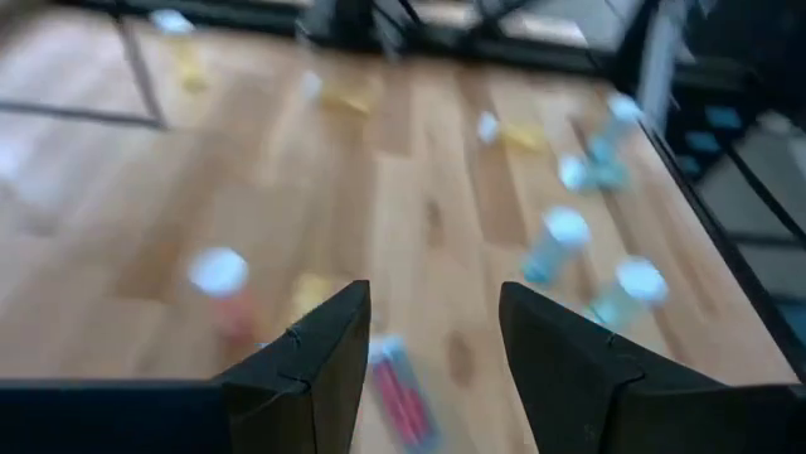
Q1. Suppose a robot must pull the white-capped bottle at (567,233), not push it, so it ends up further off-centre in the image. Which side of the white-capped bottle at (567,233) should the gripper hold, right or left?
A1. Right.

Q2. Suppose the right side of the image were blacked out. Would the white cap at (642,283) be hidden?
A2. Yes.

